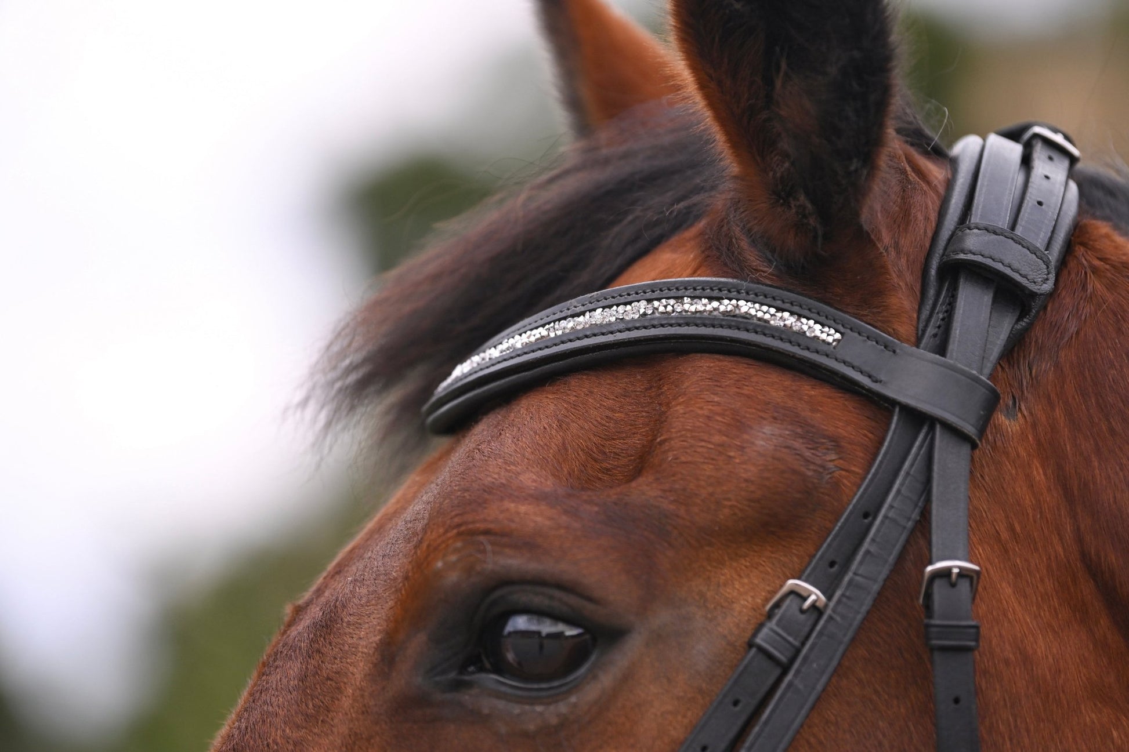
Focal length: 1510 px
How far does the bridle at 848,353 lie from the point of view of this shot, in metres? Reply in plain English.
In camera coordinates, the bridle at 848,353 has a depth of 0.567 metres.
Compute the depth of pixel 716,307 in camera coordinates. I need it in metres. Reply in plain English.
The range from the camera to pixel 716,307 is 0.591 metres.
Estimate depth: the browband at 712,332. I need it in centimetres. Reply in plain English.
The distance from the camera to the browband at 712,332 is 58.4 centimetres.
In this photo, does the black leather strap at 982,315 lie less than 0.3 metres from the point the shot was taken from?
no
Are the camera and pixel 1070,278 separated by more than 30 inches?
no
